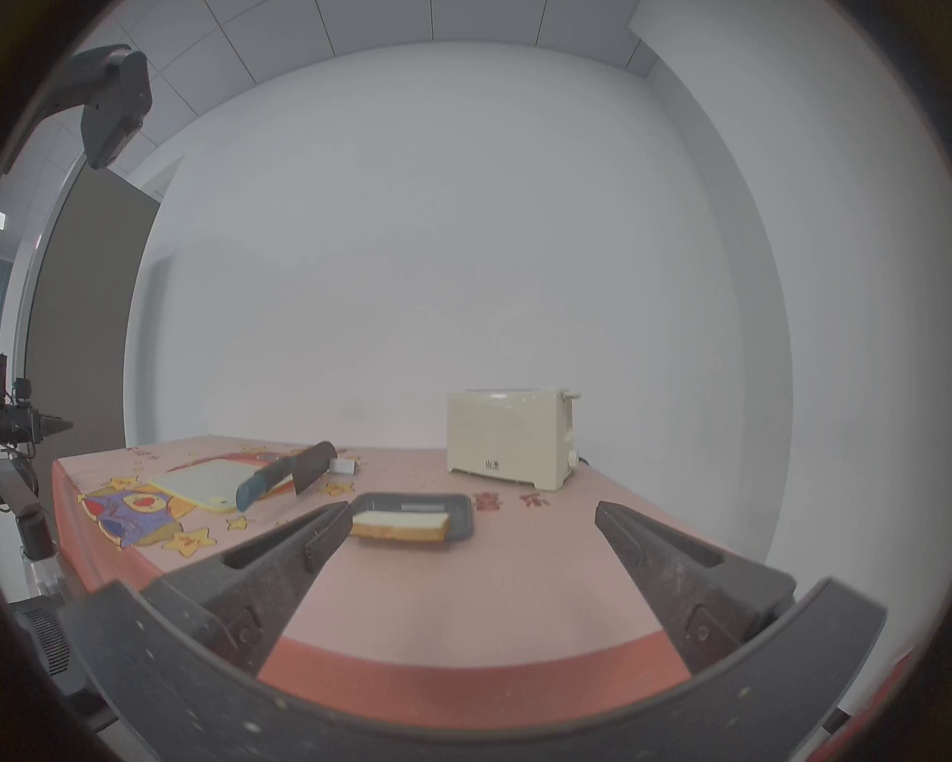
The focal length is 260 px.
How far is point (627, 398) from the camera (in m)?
0.68
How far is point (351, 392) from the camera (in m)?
0.67
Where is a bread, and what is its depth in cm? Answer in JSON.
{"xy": [382, 525], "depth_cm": 21.2}
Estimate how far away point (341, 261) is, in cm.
68.9
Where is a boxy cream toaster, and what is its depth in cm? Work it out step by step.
Position in the image: (513, 435)
Opposite edges: (511, 480), (513, 389)
Apparent size = sqrt((513 - 511)^2 + (480 - 389)^2) = 91 px
Real size ≈ 14.5 cm
Distance = focal length * real size / apparent size = 260 * 14.5 / 91 = 41.4 cm
